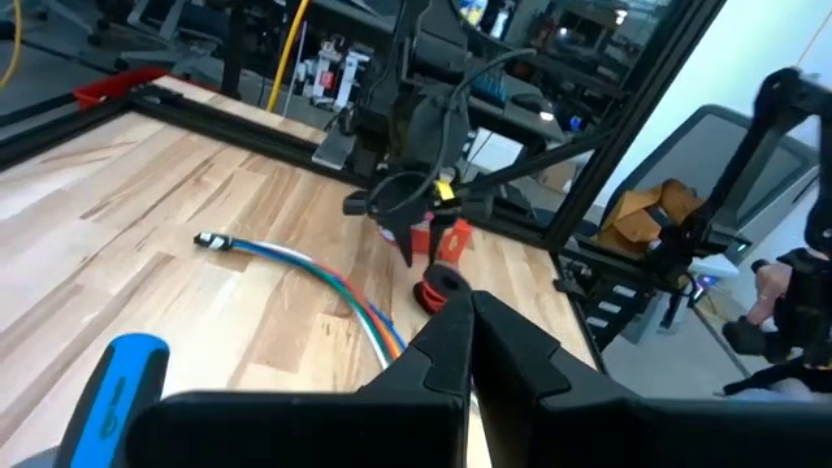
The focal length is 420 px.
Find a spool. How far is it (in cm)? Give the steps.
Location: (443, 285)
Endpoints: (415, 298), (460, 274)
Apparent size = √((460 - 415)² + (298 - 274)²) = 51 px
Real size ≈ 6.4 cm
Depth = focal length × real size / apparent size = 420 × 6.4 / 51 = 52.7 cm
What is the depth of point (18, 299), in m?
0.34
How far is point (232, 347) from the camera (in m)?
0.38
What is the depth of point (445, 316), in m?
0.09
